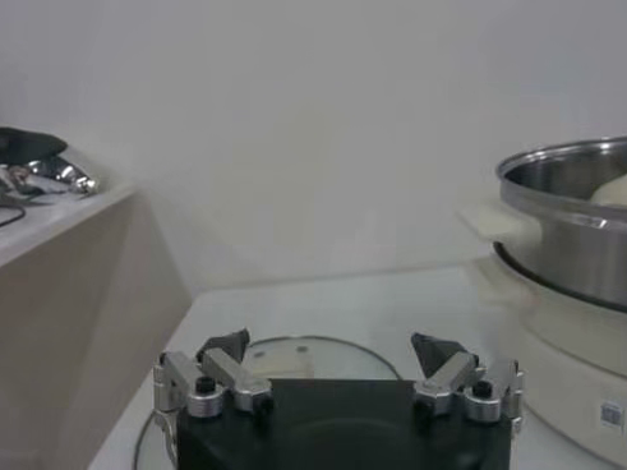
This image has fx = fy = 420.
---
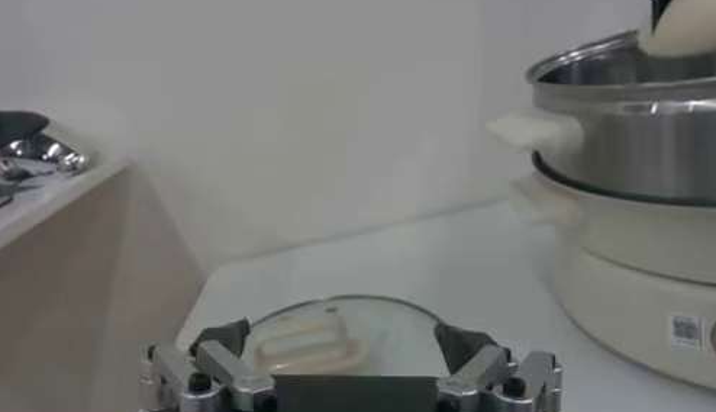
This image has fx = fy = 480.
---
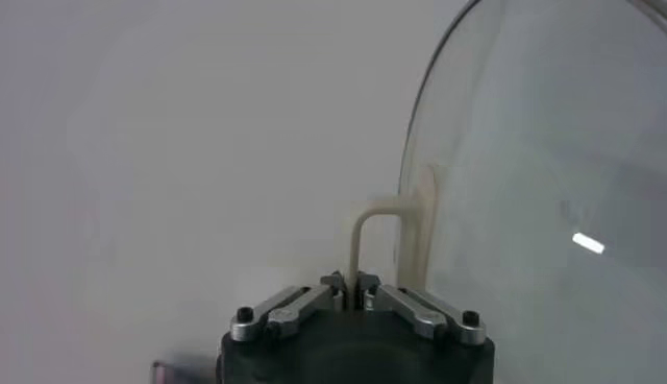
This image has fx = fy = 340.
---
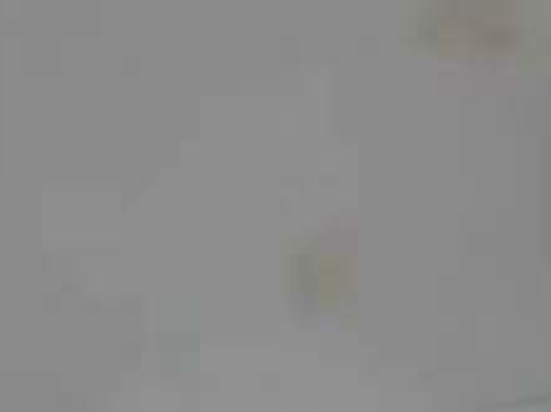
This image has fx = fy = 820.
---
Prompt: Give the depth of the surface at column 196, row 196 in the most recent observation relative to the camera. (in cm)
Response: The camera sees the surface at column 196, row 196 in the most recent observation at a depth of 65.6 cm.

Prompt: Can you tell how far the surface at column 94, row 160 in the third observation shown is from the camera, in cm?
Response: Relative to the camera, the surface at column 94, row 160 in the third observation shown sits at a depth of 58.1 cm.

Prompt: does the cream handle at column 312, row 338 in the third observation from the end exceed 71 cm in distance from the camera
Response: No.

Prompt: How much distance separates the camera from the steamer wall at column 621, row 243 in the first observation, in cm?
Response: The range from the camera to the steamer wall at column 621, row 243 in the first observation is 26.8 cm.

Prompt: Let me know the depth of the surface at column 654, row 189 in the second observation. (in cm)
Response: The surface at column 654, row 189 in the second observation has a depth from the camera of 30.4 cm.

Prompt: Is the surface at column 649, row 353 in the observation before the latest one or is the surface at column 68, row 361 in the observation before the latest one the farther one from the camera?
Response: Between the surface at column 649, row 353 in the observation before the latest one and the surface at column 68, row 361 in the observation before the latest one, the one lying at greater depth is the surface at column 68, row 361 in the observation before the latest one.

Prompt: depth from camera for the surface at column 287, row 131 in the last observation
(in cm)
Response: The z-distance from the camera to the surface at column 287, row 131 in the last observation is 64.6 cm.

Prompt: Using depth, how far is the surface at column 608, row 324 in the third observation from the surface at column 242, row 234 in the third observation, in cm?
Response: The surface at column 608, row 324 in the third observation and the surface at column 242, row 234 in the third observation are 53.4 cm apart.

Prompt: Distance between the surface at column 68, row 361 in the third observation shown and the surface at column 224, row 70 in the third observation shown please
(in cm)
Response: The distance separating the surface at column 68, row 361 in the third observation shown and the surface at column 224, row 70 in the third observation shown is roughly 69.8 cm.

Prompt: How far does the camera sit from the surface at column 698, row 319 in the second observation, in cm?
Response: Relative to the camera, the surface at column 698, row 319 in the second observation sits at a depth of 32.0 cm.

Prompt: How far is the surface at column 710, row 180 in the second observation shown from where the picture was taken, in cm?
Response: Relative to the camera, the surface at column 710, row 180 in the second observation shown sits at a depth of 28.0 cm.

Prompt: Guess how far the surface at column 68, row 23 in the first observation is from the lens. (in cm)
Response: The surface at column 68, row 23 in the first observation has a depth from the camera of 63.6 cm.

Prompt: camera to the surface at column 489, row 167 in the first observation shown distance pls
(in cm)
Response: The estimated depth of the surface at column 489, row 167 in the first observation shown from the camera is 65.6 cm.

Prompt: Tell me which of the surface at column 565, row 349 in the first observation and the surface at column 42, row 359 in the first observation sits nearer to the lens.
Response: Looking at the surface at column 565, row 349 in the first observation and the surface at column 42, row 359 in the first observation, the camera sits closer to the surface at column 565, row 349 in the first observation.

